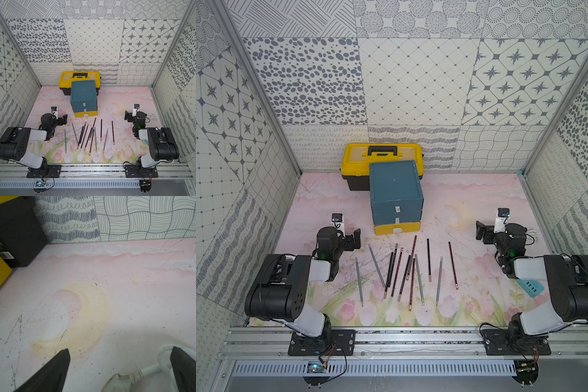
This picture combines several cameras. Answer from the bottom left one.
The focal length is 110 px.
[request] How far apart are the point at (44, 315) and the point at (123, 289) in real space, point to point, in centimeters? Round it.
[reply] 16 cm
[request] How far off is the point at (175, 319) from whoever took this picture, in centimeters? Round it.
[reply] 17 cm
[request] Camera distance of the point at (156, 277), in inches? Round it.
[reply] 9 in
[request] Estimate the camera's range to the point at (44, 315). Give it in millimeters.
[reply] 237 mm
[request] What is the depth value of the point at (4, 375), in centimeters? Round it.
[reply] 19 cm
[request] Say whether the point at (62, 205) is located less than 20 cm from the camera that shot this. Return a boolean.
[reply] False
